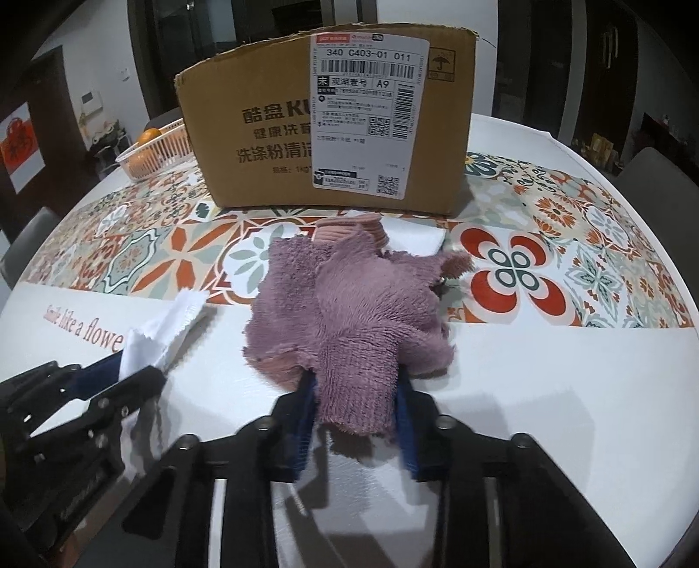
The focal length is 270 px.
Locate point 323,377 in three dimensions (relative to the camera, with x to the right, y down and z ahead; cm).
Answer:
(-1.1, 2.8, 9.8)

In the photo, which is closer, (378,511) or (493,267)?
(378,511)

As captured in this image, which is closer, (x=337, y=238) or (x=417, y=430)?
(x=417, y=430)

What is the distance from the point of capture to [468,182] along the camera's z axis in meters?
0.249

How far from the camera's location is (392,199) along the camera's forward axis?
0.664ft

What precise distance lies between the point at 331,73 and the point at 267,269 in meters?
0.144

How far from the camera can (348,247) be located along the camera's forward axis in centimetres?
12.7

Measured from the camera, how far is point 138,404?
4.13 inches

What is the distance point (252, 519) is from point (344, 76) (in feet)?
0.691

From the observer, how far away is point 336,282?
0.119 m

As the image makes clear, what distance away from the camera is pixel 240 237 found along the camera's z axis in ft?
0.688

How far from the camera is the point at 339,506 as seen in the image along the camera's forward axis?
9.2 centimetres

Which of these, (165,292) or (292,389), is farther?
(165,292)

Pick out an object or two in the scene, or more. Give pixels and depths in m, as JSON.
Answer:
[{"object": "purple towel", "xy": [345, 319], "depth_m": 0.105}, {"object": "cardboard box", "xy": [271, 131], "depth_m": 0.168}]

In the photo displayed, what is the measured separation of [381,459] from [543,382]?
3.80 inches

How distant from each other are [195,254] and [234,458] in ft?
0.643

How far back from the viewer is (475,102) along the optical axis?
39.21 inches

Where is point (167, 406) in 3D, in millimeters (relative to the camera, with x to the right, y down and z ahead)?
(-108, 62, 121)
